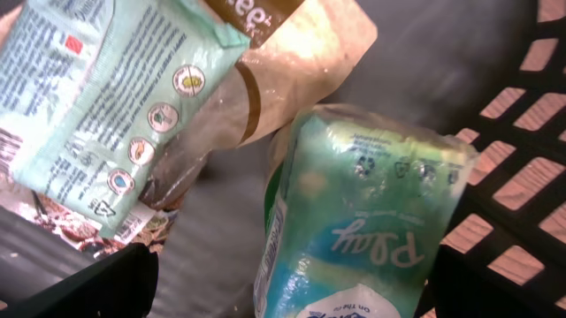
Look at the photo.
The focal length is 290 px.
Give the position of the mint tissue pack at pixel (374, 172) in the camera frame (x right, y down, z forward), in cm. 2.8, 0.4, 9.0
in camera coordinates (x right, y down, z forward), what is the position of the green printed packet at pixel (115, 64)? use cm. -8.0, -4.5, 13.6
